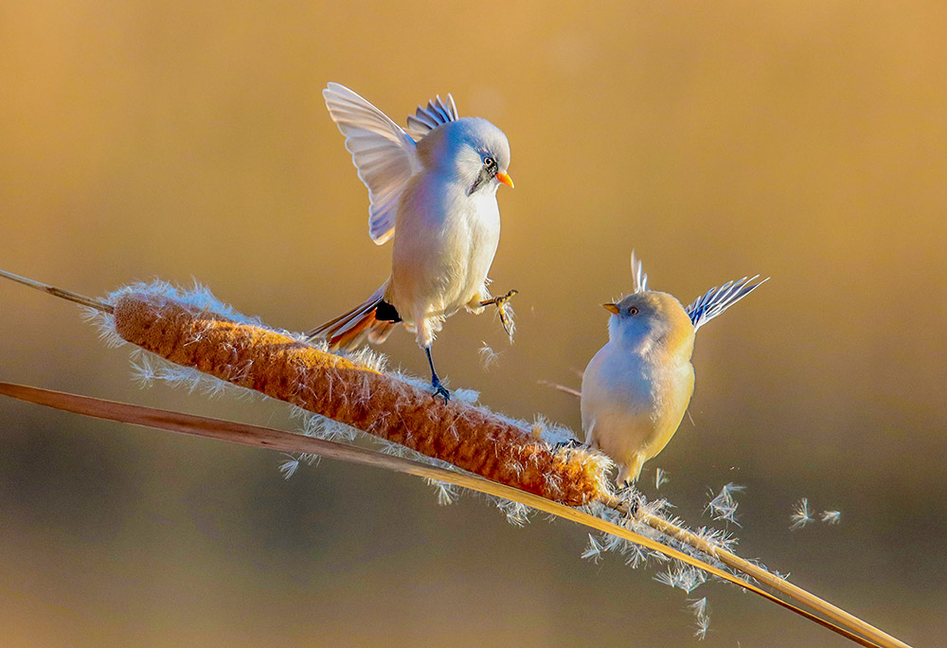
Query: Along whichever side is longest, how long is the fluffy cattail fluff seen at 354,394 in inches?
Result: 5.9
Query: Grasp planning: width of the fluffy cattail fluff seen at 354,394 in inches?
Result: 0.7
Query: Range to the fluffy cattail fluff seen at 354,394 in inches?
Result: 12.0
